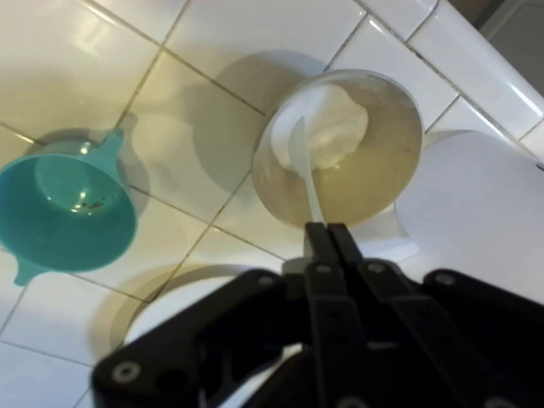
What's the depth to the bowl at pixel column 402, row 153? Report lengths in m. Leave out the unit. 0.318
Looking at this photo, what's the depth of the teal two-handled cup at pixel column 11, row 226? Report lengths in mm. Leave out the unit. 279
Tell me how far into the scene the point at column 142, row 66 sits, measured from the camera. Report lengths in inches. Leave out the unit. 11.6
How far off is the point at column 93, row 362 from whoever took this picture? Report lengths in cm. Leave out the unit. 45.0
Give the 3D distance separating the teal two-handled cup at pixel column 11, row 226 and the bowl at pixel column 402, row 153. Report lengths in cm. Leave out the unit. 28.5
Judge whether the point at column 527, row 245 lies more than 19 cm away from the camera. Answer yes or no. Yes
